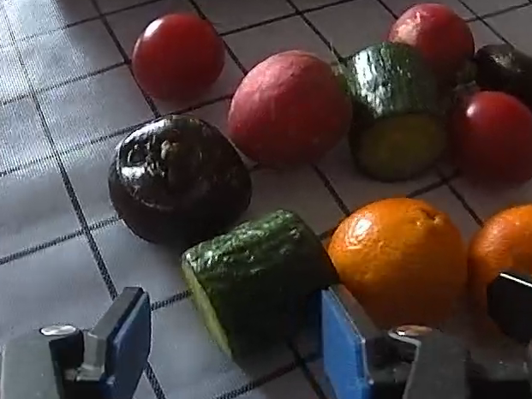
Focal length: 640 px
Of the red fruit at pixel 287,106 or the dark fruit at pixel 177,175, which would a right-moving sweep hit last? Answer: the red fruit
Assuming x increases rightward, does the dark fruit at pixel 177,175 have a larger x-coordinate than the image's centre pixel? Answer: no
